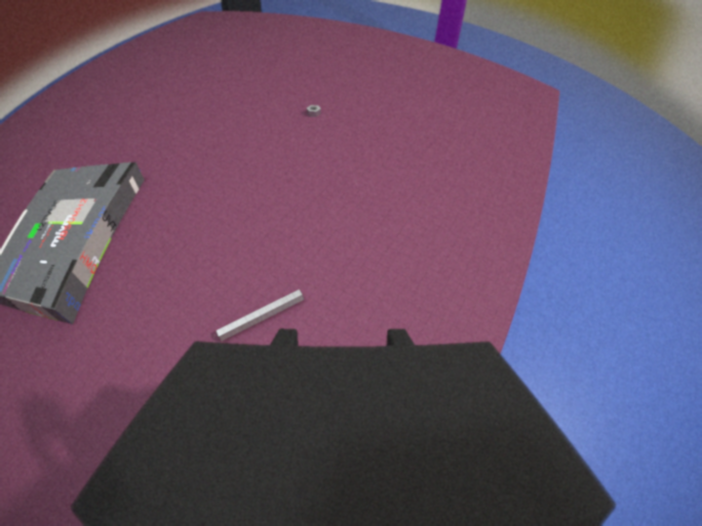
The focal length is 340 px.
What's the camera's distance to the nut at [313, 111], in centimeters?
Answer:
39.1 cm
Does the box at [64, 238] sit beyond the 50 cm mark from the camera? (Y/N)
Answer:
N
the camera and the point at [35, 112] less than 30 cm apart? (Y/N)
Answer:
N
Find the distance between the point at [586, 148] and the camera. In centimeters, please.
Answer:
169.3 cm
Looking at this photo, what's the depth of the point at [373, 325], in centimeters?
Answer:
23.9 cm
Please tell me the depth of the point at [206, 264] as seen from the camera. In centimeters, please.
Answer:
26.3 cm
